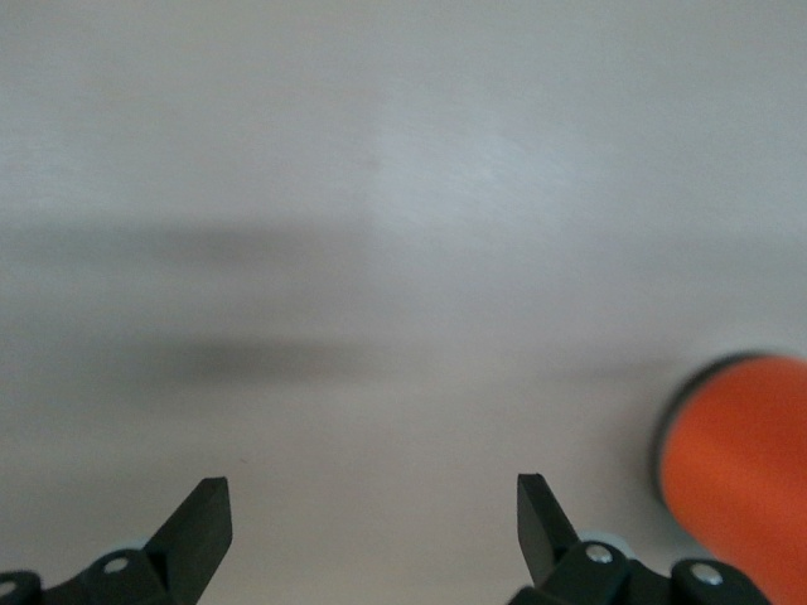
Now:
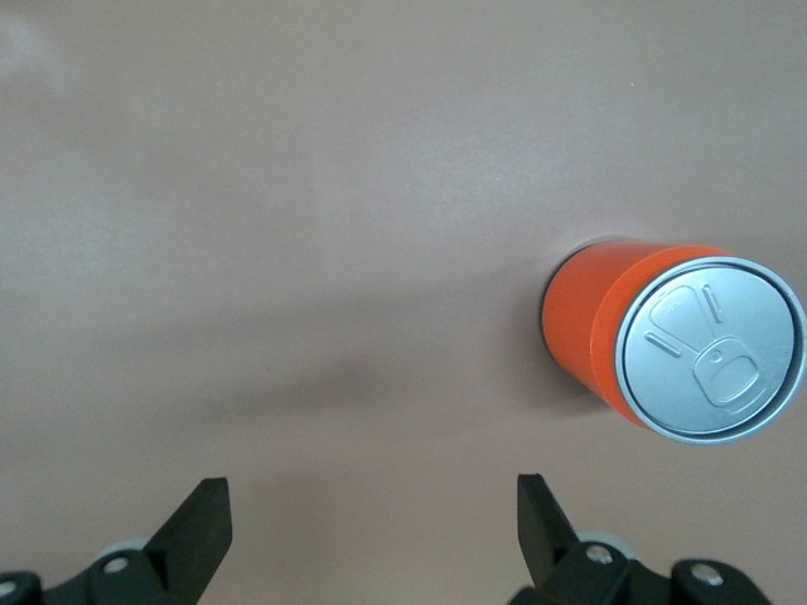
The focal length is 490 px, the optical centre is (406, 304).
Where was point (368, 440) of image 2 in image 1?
[374, 582]
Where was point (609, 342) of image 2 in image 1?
out of view
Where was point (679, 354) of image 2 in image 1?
out of view
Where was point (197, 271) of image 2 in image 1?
[148, 293]
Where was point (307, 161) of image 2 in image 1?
[370, 152]
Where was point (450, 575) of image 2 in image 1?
out of view
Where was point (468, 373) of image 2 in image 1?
hidden
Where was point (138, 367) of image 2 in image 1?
[13, 431]
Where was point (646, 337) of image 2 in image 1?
out of view
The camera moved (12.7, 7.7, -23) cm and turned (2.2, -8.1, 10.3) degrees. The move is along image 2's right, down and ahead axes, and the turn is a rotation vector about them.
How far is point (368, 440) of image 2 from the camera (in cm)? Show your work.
In image 1: (374, 582)
Lens distortion: small
Corrected for the turn = (374, 582) rotated by (-2.2, 8.1, -10.3) degrees = (497, 605)
Disparity in y = 605 − 440 = 165 px
Pixels from centre = 605 − 304 = 301 px
Depth = (focal length × move down − pixels from centre × move ahead) ÷ disparity = (490 × 7.7 − 301 × (-23)) ÷ 165 = (3773 − (-6923)) ÷ 165 = 10696 ÷ 165 = 64.8 cm
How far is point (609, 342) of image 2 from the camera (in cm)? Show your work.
In image 1: out of view, so can't triangulate
Depth by eye ≈ 42.7 cm
